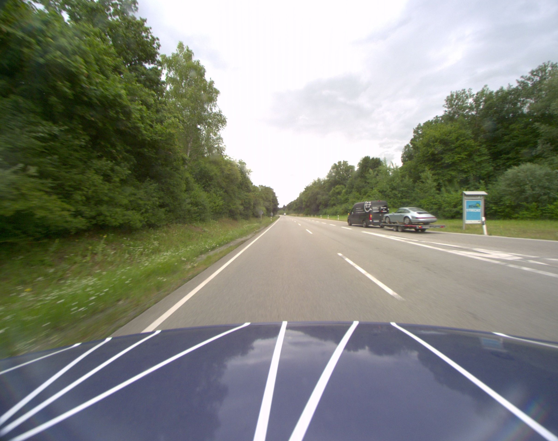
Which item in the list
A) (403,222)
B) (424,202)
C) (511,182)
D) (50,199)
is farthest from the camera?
(424,202)

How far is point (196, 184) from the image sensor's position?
64.5ft

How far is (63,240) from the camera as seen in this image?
291 inches

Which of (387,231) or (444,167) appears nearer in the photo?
(387,231)

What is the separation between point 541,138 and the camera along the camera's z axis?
25.7 metres

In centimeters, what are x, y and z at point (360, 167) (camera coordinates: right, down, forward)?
(2313, -1499, 5876)

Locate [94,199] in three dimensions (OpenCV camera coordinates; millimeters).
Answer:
(-6701, -771, 7873)

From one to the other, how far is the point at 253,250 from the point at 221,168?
1745 cm

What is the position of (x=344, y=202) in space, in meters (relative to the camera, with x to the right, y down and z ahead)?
(19.91, -5.56, 63.03)

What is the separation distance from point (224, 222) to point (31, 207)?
18541 millimetres

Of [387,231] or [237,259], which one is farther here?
[387,231]

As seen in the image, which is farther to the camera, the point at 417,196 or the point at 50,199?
the point at 417,196

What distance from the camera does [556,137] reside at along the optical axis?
27.9 meters

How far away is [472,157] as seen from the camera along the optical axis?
33518mm

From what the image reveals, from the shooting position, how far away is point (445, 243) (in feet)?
32.4

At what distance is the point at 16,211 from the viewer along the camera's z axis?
5.11 meters

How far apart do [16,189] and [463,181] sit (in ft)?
161

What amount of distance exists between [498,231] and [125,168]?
2430cm

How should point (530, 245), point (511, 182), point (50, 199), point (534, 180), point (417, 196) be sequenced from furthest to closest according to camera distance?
point (417, 196) → point (511, 182) → point (534, 180) → point (530, 245) → point (50, 199)

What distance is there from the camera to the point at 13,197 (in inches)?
205

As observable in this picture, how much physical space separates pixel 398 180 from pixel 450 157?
824 cm

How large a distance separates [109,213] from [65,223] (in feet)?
5.32

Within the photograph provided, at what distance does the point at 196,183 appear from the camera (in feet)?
69.1
